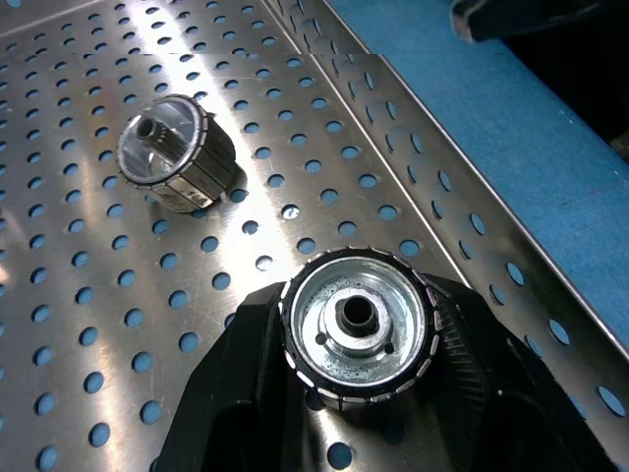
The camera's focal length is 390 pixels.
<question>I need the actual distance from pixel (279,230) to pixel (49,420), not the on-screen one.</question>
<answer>0.089 metres</answer>
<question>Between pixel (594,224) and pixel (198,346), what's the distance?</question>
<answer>0.130 metres</answer>
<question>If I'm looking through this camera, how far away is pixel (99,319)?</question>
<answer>0.125 metres</answer>
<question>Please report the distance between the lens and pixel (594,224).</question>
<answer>0.122 metres</answer>
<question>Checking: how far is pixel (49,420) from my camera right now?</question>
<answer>0.112 metres</answer>
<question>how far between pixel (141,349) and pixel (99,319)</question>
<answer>0.020 metres</answer>
